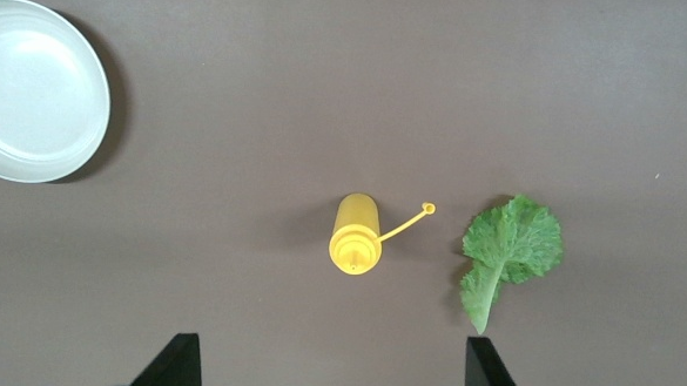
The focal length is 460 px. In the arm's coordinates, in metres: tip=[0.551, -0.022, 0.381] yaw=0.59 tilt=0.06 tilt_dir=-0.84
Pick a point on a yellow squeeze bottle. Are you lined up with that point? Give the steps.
Yellow squeeze bottle: at (357, 239)
Where the gripper would land: (351, 176)
Gap right in the image ~ 0.007 m
Gap up in the image ~ -0.033 m
Image right, in the arm's axes = (cos(yaw), sin(yaw)) = (cos(0.59), sin(0.59)) = (0.831, 0.556)
Image up, in the arm's axes = (-sin(yaw), cos(yaw)) = (-0.556, 0.831)
Move = gap right * image right + gap up * image up = 0.007 * (0.831, 0.556) + (-0.033) * (-0.556, 0.831) = (0.024, -0.024) m
New position = tip + move = (0.551, -0.022) + (0.024, -0.024) = (0.575, -0.046) m
Length of the move = sqrt(0.024**2 + (-0.024)**2) = 0.034 m
Lined up (within 0.02 m)? 0.034 >= 0.02, so no
